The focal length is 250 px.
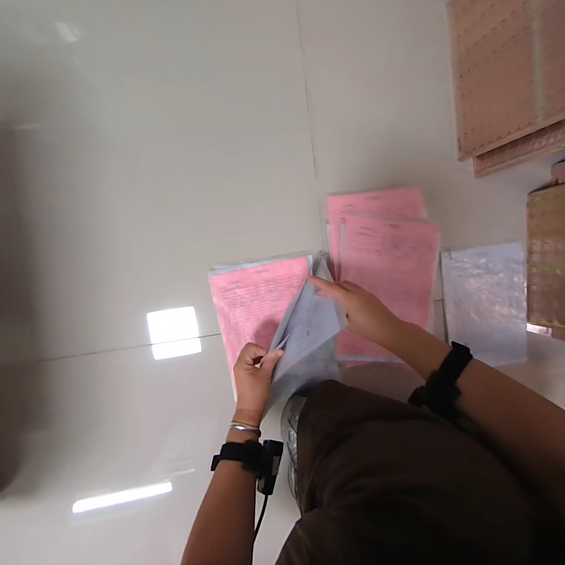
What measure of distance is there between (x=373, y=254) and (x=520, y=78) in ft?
1.265

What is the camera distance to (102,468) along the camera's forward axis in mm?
666

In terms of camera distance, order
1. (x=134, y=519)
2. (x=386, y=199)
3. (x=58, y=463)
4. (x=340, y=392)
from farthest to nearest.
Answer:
(x=134, y=519) > (x=58, y=463) > (x=386, y=199) > (x=340, y=392)

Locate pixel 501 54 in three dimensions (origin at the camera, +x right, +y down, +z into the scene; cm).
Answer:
(40.3, -42.0, 46.4)

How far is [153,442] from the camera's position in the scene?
765 mm

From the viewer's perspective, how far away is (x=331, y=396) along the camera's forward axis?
1.475ft

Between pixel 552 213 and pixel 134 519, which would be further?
pixel 134 519

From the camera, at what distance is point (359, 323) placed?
0.378 meters

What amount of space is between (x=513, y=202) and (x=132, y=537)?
1.325m

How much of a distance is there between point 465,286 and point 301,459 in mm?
518

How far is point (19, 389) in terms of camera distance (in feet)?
1.715

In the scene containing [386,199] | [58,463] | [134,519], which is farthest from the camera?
[134,519]

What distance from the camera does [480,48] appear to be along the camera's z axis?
49.1cm

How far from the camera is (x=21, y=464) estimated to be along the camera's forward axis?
523 millimetres

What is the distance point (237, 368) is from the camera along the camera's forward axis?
426mm

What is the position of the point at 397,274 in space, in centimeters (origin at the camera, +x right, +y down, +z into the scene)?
(25.0, -1.7, 55.2)

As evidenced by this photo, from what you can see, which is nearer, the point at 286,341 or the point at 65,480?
the point at 286,341

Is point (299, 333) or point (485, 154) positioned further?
point (485, 154)

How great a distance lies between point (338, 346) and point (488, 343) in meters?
0.374

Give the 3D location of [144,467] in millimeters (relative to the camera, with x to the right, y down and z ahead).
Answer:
(-405, 544, 742)

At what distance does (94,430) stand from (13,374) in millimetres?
240

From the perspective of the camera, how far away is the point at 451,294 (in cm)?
57.9

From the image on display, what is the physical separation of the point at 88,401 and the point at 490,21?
3.873ft
